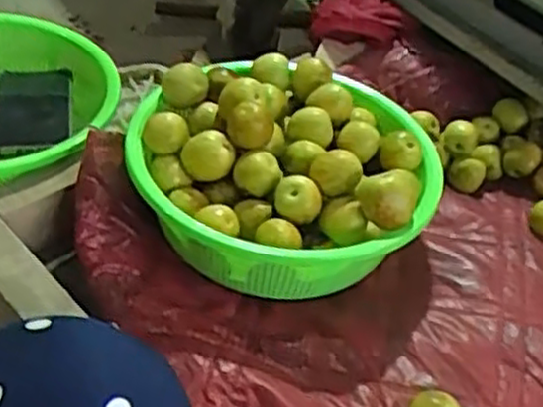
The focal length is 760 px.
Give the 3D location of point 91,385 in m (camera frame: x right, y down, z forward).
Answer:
(-0.086, 0.087, 0.367)

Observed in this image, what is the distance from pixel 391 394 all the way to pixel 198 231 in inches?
7.41

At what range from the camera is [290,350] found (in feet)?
1.953

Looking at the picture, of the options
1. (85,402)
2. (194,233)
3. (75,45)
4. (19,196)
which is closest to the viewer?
(85,402)

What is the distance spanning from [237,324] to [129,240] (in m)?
0.124

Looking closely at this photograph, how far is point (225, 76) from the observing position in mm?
703

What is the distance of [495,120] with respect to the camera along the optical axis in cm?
80.4

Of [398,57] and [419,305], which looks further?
[398,57]

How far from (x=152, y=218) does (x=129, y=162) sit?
77 mm

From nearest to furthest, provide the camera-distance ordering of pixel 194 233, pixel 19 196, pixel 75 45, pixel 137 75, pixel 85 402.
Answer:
1. pixel 85 402
2. pixel 194 233
3. pixel 19 196
4. pixel 75 45
5. pixel 137 75

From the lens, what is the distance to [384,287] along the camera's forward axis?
0.667 m

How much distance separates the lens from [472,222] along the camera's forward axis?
723 millimetres

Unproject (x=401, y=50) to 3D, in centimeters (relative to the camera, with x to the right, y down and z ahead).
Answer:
(14.5, -17.0, 83.5)

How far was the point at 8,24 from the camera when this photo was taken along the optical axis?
2.615ft

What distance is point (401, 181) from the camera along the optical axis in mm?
608

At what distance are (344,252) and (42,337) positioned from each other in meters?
0.250

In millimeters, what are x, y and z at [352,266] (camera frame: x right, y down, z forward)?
(64, 50, 601)

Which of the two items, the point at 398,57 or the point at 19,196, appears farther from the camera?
the point at 398,57

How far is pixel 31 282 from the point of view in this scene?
1.930ft

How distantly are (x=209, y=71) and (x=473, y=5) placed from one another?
1.079ft

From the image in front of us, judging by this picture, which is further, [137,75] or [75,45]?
[137,75]

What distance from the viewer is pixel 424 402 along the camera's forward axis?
53.8cm

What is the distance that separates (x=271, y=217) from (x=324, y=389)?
0.138 m
